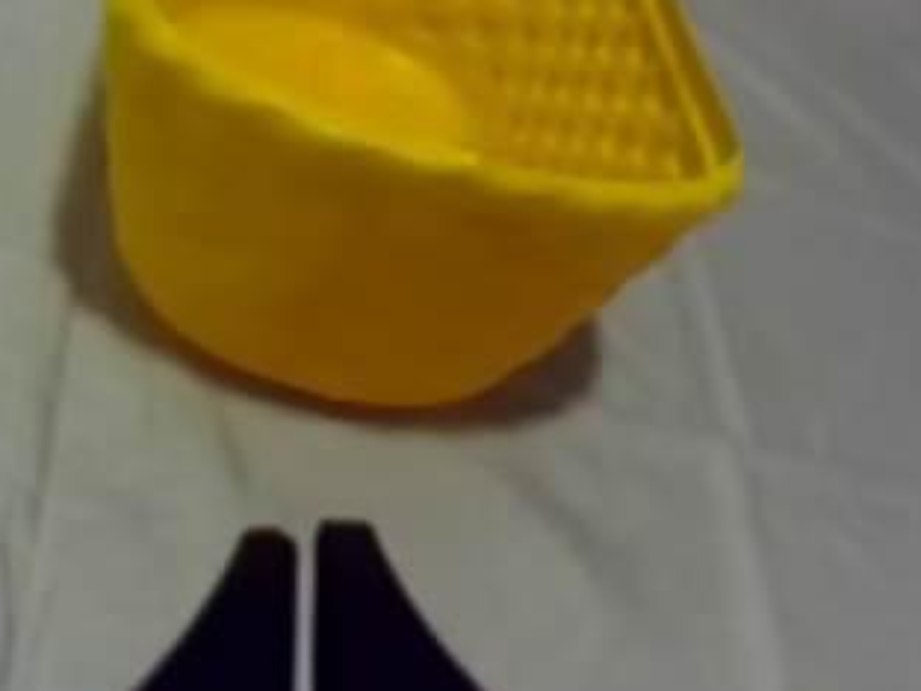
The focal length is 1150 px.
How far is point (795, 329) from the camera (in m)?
0.427
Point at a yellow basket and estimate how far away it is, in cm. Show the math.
Position in the image: (302, 196)
Opposite edges: (109, 12), (709, 211)
Span in pixels = sqrt((709 - 109)^2 + (211 - 12)^2) = 632 px
Actual span: about 15.0 cm
Depth = focal length * actual span / span in pixels = 1150 * 15.0 / 632 = 27.3 cm
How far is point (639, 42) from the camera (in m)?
0.363
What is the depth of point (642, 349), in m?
0.387
